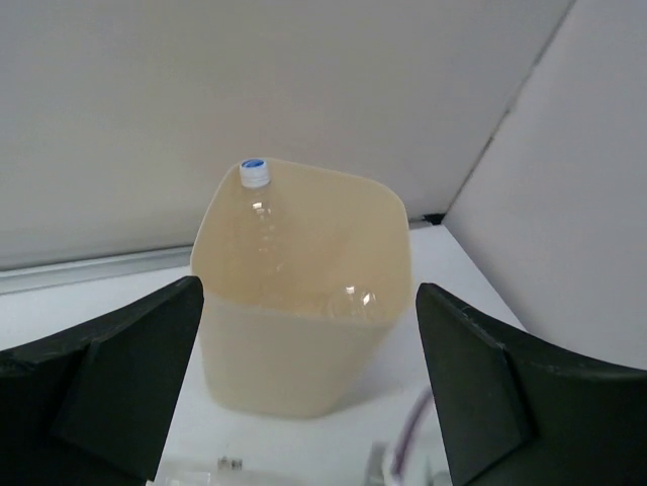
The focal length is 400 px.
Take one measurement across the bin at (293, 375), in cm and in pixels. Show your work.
True span ≈ 31.5 cm
Edges: (275, 414), (321, 170)
Apparent span = sqrt((321 - 275)^2 + (414 - 170)^2) = 248 px
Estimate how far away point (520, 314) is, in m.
0.753
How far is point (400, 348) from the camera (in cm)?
63.3
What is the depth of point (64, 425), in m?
0.073
